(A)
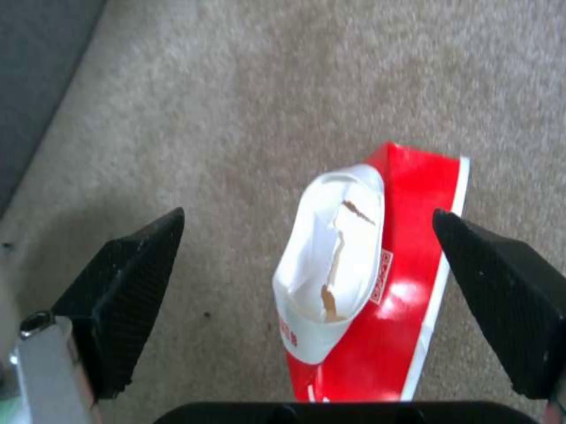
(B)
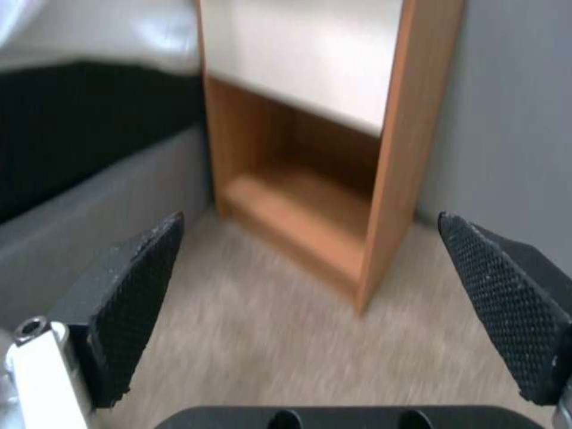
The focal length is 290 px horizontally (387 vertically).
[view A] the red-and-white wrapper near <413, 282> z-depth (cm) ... 20
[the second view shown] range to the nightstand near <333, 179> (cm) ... 72
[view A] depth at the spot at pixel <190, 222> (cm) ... 26
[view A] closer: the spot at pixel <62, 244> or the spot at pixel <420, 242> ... spot at pixel <420, 242>
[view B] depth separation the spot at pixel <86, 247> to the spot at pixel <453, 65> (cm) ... 8
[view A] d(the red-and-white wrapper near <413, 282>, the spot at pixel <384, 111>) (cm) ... 11
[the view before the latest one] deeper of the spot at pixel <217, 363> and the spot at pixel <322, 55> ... spot at pixel <322, 55>
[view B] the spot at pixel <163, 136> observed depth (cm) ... 58
